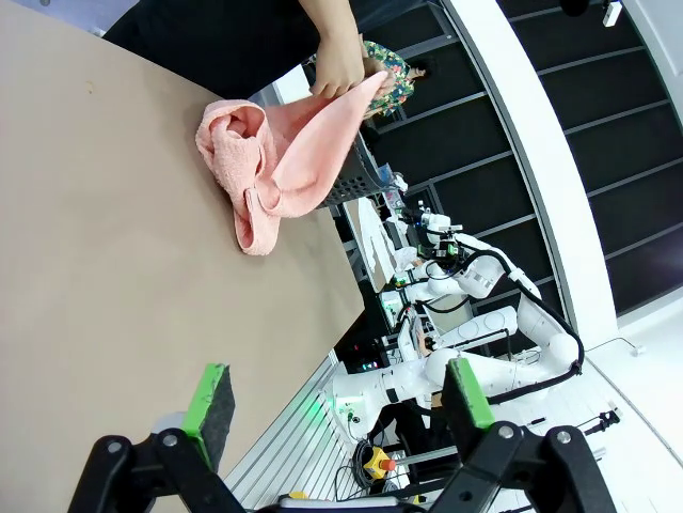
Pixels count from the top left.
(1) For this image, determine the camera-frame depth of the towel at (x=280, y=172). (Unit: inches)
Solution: roughly 24.9 in
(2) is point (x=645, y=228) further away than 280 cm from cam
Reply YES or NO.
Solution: YES
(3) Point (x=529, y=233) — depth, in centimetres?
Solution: roughly 437.9 cm
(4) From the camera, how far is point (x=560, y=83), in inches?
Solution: roughly 148.7 in
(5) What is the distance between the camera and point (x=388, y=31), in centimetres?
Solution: roughly 446.6 cm
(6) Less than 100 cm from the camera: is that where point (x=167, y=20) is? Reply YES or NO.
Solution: YES
